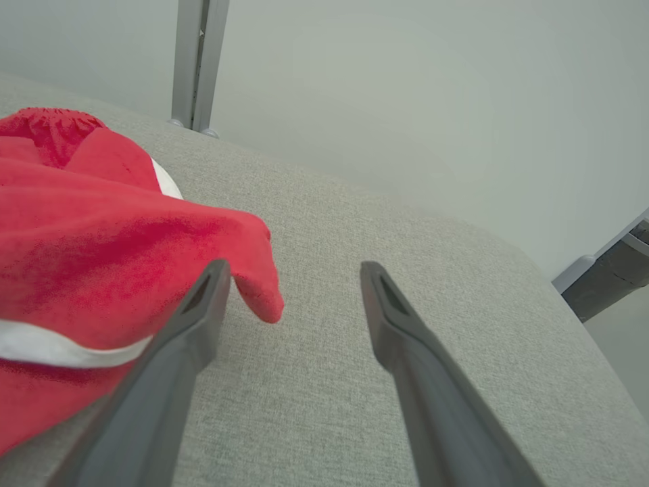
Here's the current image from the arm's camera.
What's the distance from my viewpoint to the point seen at (627, 267)? Answer: ~89.9 cm
Give the depth of the surface at (46, 396) relative to the camera. Answer: ~11.1 cm
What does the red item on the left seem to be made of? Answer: Soft fabric
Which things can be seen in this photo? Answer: A red and white piece of clothing, a grey surface, metal posts, a pale wall and two gripper fingers.
Depth of the surface at (556, 126) minus depth of the surface at (449, 44)? Answer: ~9.5 cm
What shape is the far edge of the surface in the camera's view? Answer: Curved
